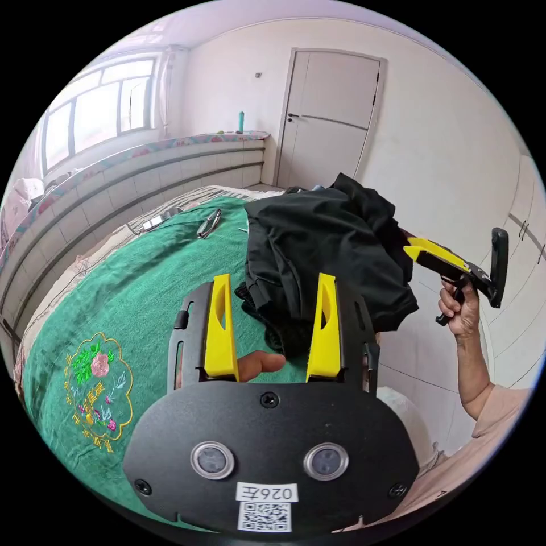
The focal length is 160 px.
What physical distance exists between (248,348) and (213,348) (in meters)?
0.175

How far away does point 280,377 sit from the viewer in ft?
0.716

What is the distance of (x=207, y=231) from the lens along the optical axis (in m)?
0.448

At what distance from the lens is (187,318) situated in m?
0.083

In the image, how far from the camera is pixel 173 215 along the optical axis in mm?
490

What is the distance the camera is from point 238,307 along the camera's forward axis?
0.270 meters

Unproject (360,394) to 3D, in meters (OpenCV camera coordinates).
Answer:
(0.032, 0.044, 0.046)

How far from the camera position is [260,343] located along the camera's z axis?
0.237m

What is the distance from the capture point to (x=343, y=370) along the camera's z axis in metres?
0.062

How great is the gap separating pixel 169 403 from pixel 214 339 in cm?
3.8

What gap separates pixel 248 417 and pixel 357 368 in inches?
2.01

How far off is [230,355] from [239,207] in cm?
60.0

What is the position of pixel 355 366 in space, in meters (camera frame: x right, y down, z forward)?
(0.037, 0.041, 0.062)

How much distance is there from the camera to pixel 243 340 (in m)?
0.235

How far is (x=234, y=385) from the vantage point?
5.0 cm

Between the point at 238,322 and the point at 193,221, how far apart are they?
0.398 m

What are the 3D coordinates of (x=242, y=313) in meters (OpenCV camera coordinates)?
(-0.056, 0.060, 0.265)

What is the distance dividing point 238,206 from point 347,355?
0.617 m
